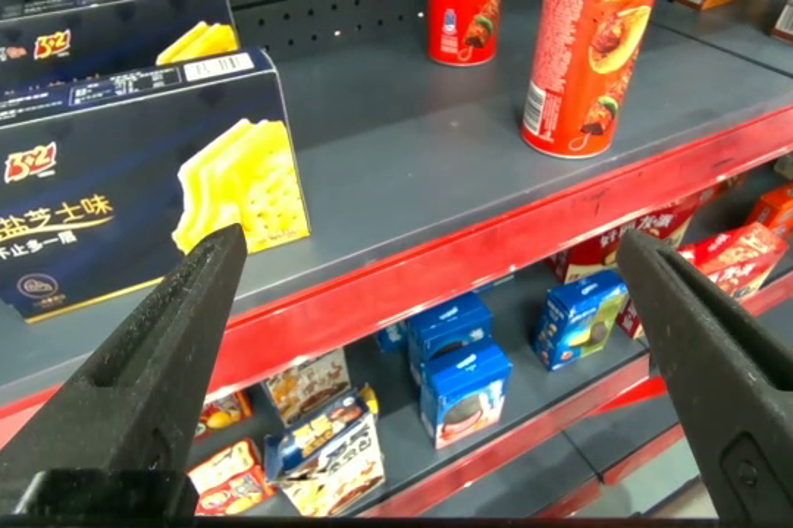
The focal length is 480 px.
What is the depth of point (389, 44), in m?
0.49
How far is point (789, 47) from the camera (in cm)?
46.5
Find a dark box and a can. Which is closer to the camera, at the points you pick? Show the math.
Dark box: at (71, 219), depth ≈ 22.1 cm
Can: at (585, 81), depth ≈ 30.6 cm
Comparison: 22.1 < 30.6
Closer to the camera: dark box
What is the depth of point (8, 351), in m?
0.24
